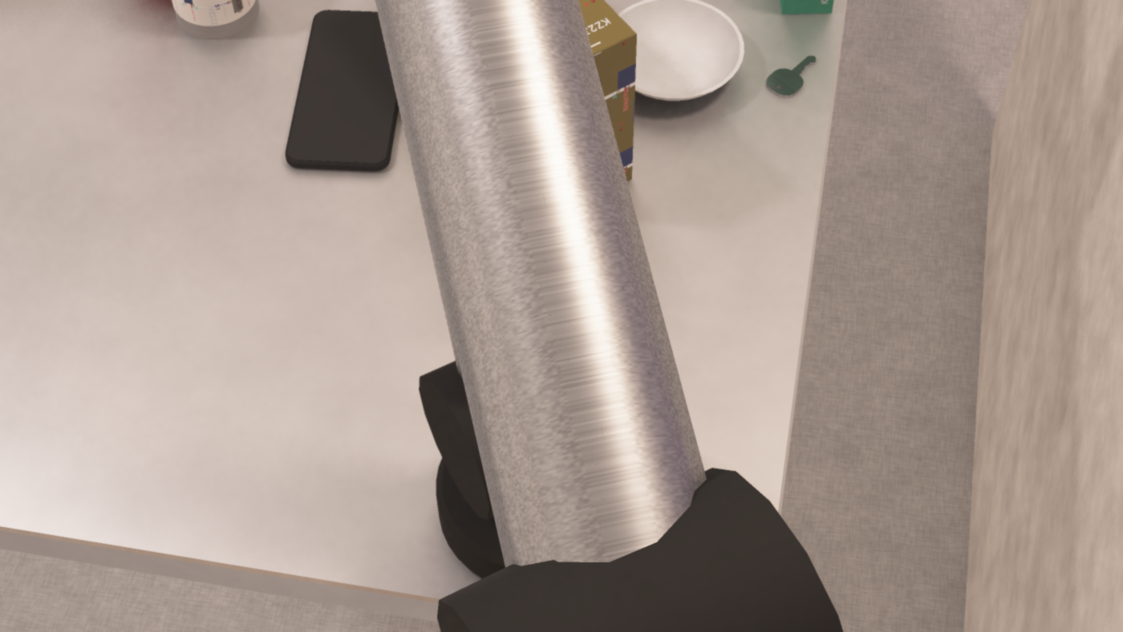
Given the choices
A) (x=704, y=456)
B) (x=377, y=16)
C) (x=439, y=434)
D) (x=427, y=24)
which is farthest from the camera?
(x=377, y=16)

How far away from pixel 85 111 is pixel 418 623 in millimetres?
900

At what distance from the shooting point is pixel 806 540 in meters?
2.075

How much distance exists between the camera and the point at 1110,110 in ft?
5.086

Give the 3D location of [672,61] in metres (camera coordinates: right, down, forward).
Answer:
(0.084, -0.192, 1.317)

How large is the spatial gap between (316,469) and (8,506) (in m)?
0.194

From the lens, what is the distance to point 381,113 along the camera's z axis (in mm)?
1282

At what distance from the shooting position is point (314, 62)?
1314mm

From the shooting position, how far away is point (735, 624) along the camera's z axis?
50.3 centimetres

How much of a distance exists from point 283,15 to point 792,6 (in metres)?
0.394

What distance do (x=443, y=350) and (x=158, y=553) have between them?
0.229m

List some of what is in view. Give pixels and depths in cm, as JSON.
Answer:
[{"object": "bowl", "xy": [683, 48], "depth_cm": 132.5}, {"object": "key", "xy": [788, 79], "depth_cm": 130.6}]

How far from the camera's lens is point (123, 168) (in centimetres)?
126.4

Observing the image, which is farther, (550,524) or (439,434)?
(439,434)

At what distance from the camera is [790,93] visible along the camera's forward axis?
1.297m

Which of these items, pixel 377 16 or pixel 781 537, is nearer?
pixel 781 537

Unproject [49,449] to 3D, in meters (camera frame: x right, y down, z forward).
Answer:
(-0.330, 0.086, 1.123)

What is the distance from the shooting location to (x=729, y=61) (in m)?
1.303
